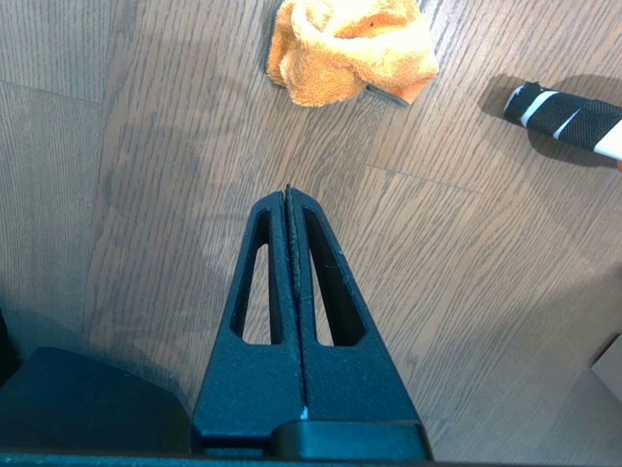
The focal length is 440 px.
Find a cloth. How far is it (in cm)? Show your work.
Position in the image: (349, 37)
Edges: (271, 41), (433, 41)
Span in the image = 433 - 271 = 162 px
Physical span ≈ 12.7 cm
Depth = focal length · physical span / span in the image = 440 · 12.7 / 162 = 34.5 cm
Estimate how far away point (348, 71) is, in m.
0.315
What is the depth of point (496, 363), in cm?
52.5
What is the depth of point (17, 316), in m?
0.527
